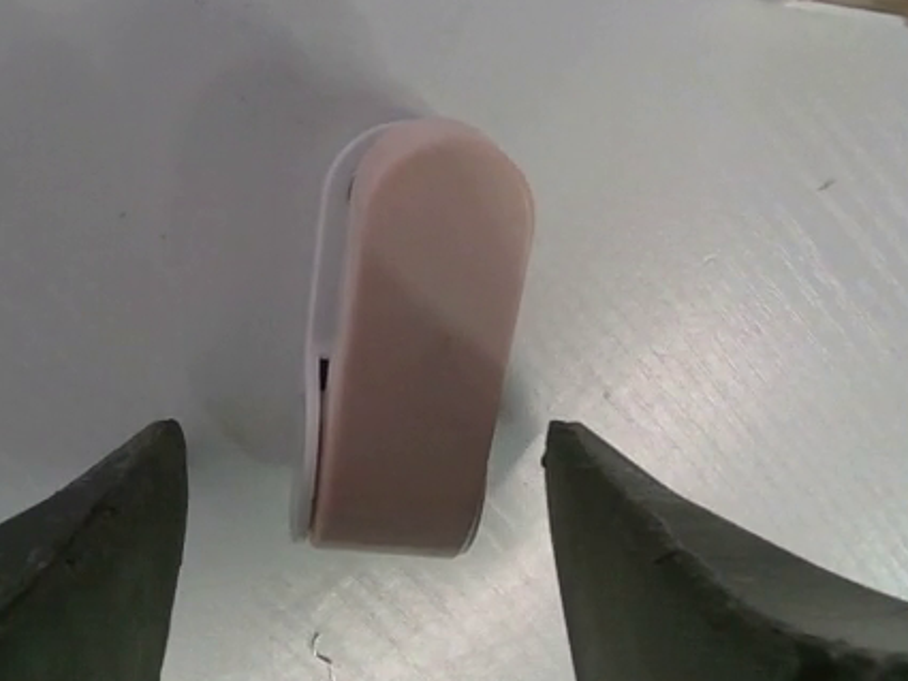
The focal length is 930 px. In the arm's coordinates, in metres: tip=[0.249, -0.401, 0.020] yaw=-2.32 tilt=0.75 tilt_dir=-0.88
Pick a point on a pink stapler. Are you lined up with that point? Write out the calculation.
Pink stapler: pixel (426, 231)
Spot straight below the gripper: (366, 443)
Offset right in the image ≈ 0.003 m
Offset up in the image ≈ 0.035 m
Image right, in the arm's axes = (cos(yaw), sin(yaw)) = (cos(-2.32), sin(-2.32)) = (-0.681, -0.732)
Image up, in the arm's axes = (-sin(yaw), cos(yaw)) = (0.732, -0.681)
Move = offset right × image right + offset up × image up = 0.003 × (-0.681, -0.732) + 0.035 × (0.732, -0.681) = (0.024, -0.026) m
Goal = tip + move = (0.249, -0.401) + (0.024, -0.026) = (0.273, -0.427) m
Length of the move = √(0.024² + (-0.026)²) = 0.035 m
Lined up (within 0.02 m)? 0.035 ≥ 0.02, so no
